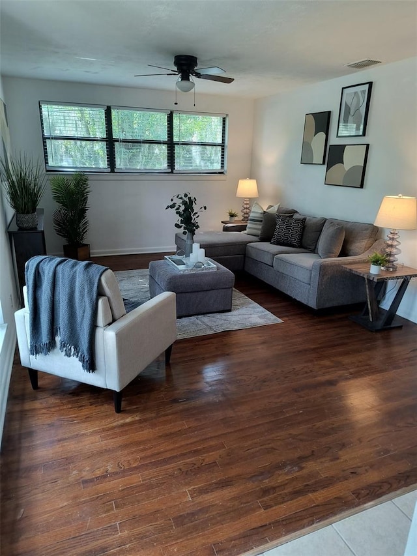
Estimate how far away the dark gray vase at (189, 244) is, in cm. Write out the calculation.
Endpoints: (190, 232), (188, 257)
Physical span ≈ 26.7 cm
Apparent span = √((190 − 188)² + (257 − 232)²) = 25 px
Focal length ≈ 370 px
Depth = focal length × physical span ÷ apparent span = 370 × 26.7 ÷ 25 = 395.2 cm
